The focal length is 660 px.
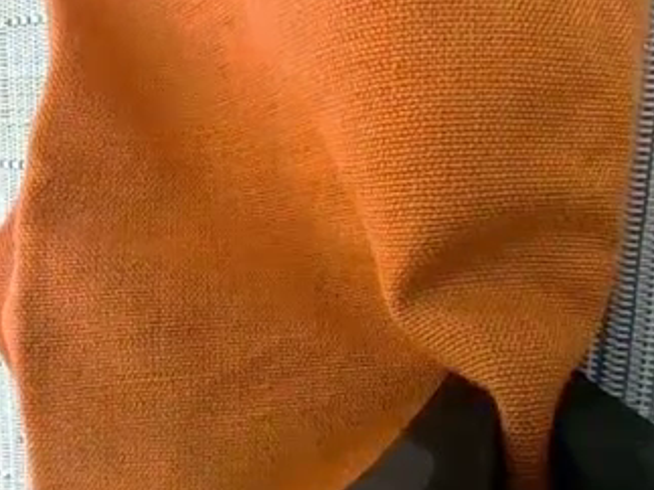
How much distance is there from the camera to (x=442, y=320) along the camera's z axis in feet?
0.276

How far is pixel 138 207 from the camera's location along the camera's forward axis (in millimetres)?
128

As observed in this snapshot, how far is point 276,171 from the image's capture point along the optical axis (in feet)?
0.385

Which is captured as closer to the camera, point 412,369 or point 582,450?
point 582,450

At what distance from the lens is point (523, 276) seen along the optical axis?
83 millimetres

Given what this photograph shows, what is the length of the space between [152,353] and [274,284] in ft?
0.088

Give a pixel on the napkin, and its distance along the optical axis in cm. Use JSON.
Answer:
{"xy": [507, 373], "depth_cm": 7.9}

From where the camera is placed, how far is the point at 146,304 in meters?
0.125

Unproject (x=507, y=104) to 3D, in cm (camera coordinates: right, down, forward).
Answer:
(2.2, -1.7, 7.9)

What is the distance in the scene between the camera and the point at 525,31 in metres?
0.078

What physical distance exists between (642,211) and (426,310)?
34mm

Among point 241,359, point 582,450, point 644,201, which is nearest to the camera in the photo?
point 582,450

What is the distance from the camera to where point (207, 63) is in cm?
12.5

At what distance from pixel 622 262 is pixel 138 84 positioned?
0.305 feet

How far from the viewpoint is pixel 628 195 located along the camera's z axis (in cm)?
8.6

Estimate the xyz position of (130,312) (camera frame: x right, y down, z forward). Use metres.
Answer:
(-0.035, 0.012, 0.127)

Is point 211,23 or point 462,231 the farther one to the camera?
point 211,23

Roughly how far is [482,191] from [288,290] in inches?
1.80
